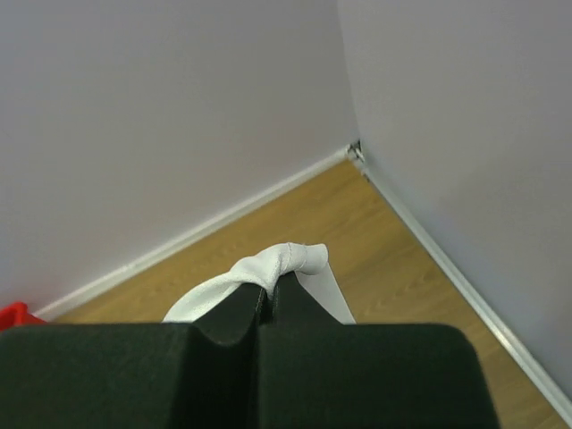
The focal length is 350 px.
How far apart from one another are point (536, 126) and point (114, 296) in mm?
728

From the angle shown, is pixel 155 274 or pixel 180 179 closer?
pixel 180 179

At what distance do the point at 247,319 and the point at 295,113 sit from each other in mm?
583

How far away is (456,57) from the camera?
34.4 cm

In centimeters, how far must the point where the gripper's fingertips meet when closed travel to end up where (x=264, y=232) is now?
53.1

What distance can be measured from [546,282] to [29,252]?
2.577ft

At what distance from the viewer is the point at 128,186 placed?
60.1 cm

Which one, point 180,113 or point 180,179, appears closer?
point 180,113

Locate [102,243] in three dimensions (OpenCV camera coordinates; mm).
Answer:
(-358, 52, 670)

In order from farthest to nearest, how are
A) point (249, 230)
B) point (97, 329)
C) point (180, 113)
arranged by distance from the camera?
1. point (249, 230)
2. point (180, 113)
3. point (97, 329)

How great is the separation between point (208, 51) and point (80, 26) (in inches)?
6.14

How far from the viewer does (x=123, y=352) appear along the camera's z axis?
0.106 ft

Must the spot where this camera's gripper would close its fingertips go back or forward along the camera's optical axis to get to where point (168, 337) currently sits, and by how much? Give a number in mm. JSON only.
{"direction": "back", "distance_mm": 115}

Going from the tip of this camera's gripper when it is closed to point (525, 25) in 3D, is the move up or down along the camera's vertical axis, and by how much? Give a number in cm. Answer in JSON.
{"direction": "up", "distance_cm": 16.2}

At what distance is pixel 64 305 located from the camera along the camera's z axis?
0.722 meters

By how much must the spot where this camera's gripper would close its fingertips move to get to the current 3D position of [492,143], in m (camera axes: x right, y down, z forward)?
(0.216, -0.095, 0.209)

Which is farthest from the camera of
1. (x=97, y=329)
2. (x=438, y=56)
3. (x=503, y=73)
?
(x=438, y=56)

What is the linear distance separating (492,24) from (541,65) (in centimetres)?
5.4

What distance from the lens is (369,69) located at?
1.730 feet

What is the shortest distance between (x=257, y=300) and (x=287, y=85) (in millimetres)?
538

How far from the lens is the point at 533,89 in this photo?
0.919 ft

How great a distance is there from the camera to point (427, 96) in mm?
422

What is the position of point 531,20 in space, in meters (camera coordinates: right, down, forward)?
(0.177, -0.143, 0.253)

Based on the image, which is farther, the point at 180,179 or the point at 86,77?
the point at 180,179

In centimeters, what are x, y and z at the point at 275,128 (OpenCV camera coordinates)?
(-2.3, -15.9, 63.3)

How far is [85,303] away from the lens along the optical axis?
70.9 centimetres

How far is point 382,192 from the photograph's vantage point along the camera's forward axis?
0.662m
